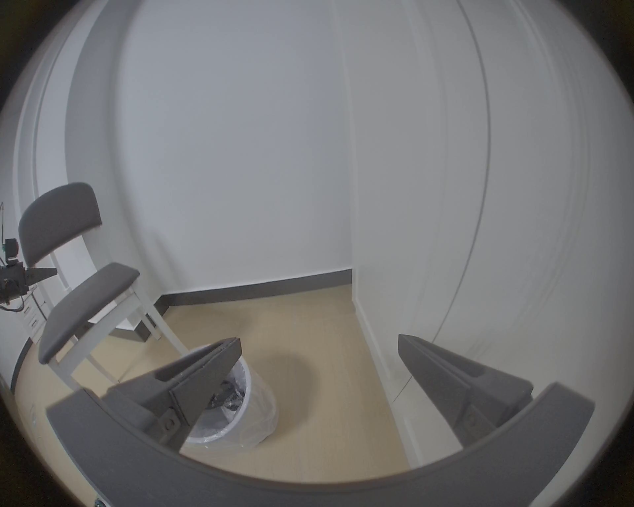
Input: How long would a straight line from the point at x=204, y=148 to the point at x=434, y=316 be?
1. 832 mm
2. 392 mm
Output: 1.
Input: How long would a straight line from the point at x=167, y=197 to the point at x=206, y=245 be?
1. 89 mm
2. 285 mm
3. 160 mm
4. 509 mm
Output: 2.
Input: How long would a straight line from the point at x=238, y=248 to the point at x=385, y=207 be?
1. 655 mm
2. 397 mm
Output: 1.
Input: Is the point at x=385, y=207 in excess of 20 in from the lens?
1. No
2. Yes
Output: 1.
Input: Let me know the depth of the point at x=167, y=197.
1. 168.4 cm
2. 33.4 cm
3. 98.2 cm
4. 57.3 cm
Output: 4.
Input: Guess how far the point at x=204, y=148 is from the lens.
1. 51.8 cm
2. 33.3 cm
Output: 1.
